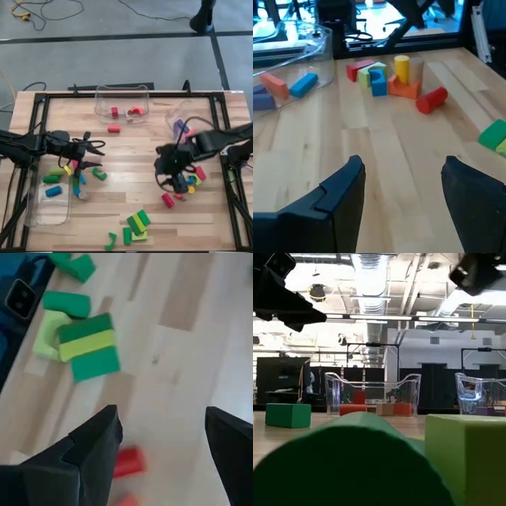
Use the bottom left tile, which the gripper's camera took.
What's the along-axis gap between the gripper tips and the red block seen at (128, 461) (centimeters)?

10.9

need to line the fingers up with the red block seen at (128, 461), which way, left or right?

left

How much up or down, in gripper terms, separates the jaws' aim from the red block seen at (128, 461) (centimeters)?

down by 11.9

